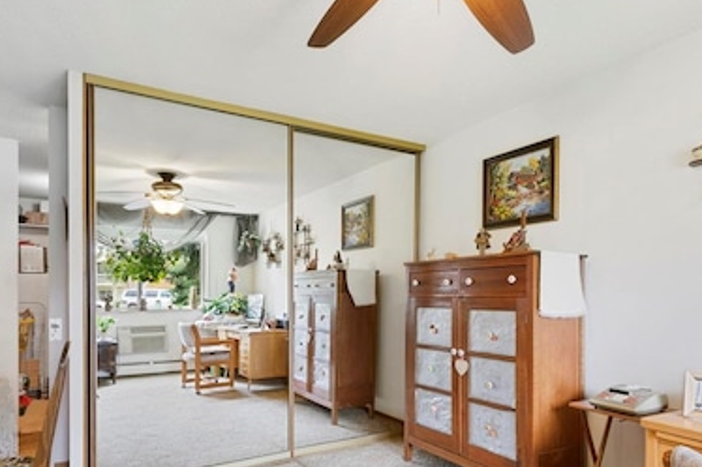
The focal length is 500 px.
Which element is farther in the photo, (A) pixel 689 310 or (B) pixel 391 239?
(B) pixel 391 239

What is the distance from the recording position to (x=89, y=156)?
3010mm

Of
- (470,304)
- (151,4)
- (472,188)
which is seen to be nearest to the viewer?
(151,4)

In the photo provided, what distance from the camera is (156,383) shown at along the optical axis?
3.80m

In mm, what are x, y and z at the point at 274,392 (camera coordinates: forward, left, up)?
(4083, 629, -1355)

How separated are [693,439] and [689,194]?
1213mm

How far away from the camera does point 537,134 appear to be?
3.25 metres

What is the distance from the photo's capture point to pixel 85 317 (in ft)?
9.46

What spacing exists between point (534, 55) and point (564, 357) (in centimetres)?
165

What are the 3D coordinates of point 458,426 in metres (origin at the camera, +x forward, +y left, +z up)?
(2.99, -0.68, -1.22)

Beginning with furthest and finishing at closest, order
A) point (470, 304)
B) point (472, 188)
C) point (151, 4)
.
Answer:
point (472, 188)
point (470, 304)
point (151, 4)

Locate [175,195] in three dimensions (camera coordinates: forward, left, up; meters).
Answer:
(3.70, 1.26, 0.25)

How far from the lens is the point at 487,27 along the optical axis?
1.85 metres

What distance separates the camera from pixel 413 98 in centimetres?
332

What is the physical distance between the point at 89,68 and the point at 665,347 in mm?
3446

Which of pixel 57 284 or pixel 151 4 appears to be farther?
pixel 57 284

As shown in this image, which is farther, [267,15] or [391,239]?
[391,239]

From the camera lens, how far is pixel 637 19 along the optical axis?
7.71ft

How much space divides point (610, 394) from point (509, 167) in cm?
168

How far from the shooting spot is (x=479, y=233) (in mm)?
3407

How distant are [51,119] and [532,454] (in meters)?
3.68

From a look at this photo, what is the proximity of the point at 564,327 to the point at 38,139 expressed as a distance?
4178 mm

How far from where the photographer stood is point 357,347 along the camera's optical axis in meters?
4.30
